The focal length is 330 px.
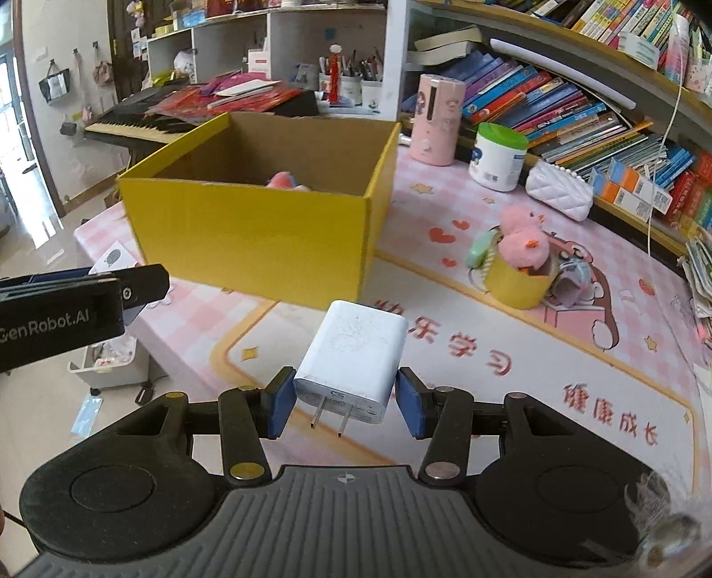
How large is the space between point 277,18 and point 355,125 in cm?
66.0

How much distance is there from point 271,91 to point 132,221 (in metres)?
0.584

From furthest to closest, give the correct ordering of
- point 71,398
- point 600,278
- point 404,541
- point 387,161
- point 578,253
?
1. point 71,398
2. point 578,253
3. point 600,278
4. point 387,161
5. point 404,541

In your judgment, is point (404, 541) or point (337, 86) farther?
point (337, 86)

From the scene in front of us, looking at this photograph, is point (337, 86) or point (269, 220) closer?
point (269, 220)

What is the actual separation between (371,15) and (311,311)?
943 mm

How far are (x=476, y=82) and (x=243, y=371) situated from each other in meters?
0.675

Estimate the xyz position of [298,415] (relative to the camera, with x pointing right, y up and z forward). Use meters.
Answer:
(-0.033, -0.087, 0.227)

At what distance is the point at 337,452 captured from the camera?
20.9 centimetres

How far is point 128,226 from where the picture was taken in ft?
1.270

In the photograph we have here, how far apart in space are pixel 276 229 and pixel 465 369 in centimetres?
18.9

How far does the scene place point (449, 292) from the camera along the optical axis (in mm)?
323

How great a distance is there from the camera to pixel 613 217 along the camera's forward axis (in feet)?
1.542

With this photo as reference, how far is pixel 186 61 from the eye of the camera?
98.3 cm

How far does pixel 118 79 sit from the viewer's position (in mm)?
1613

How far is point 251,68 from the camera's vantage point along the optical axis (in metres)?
0.825

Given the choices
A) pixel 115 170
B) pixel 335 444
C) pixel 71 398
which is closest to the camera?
pixel 335 444

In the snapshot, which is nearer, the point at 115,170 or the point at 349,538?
the point at 349,538

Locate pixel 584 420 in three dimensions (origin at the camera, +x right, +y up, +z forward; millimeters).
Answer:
(211, -110, 220)

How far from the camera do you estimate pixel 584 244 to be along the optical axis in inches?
16.34

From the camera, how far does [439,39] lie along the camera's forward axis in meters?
0.499

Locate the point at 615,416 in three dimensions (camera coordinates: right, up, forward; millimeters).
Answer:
(255, -114, 218)

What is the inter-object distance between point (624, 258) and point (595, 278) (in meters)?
0.138
